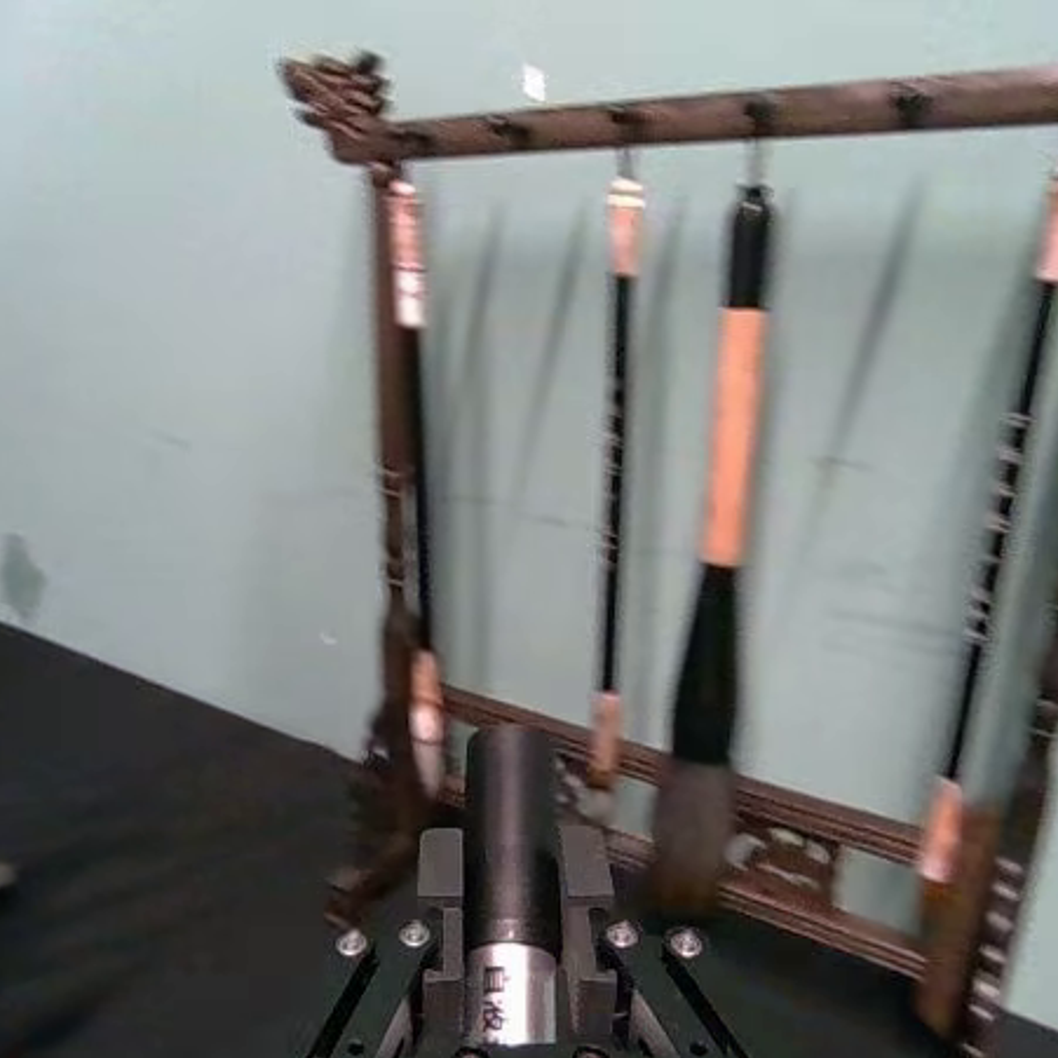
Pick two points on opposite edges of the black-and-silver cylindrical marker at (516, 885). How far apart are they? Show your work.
True size: about 1.5 cm
Opposite edges: (465, 885), (559, 885)
Size in the image = 559 - 465 = 94 px
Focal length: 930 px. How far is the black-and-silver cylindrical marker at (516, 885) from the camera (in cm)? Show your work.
Depth = focal length * true size / size in the image = 930 * 1.5 / 94 = 14.8 cm
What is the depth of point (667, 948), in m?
0.136
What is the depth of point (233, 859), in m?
0.475
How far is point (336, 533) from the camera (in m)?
0.517
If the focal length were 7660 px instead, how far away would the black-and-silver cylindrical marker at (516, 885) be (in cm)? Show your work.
Depth = focal length * true size / size in the image = 7660 * 1.5 / 94 = 122.2 cm
